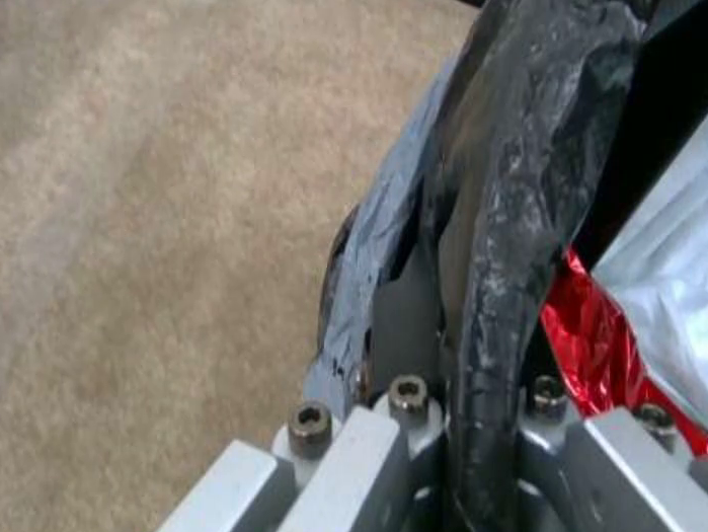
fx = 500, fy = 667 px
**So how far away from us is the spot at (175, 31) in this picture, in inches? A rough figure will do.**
approximately 27 inches

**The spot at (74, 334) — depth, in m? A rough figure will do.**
approximately 0.46 metres

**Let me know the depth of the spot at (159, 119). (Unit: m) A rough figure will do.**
approximately 0.59 metres

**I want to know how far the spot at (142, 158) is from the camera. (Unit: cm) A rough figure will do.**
approximately 56 centimetres

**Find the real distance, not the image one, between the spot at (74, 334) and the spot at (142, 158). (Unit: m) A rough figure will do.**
approximately 0.17 metres

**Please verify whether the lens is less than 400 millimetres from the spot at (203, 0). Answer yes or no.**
no

